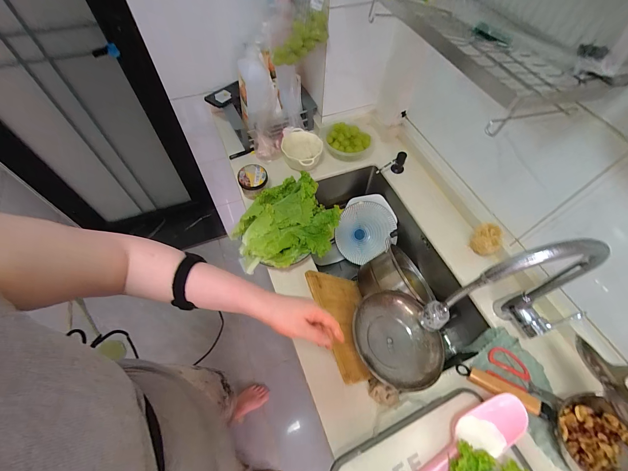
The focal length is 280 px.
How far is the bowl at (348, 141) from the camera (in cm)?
90.3
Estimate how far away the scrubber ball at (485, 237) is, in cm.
73.2
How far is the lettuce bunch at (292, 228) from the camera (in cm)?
69.7
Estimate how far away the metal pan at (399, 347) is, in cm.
66.3
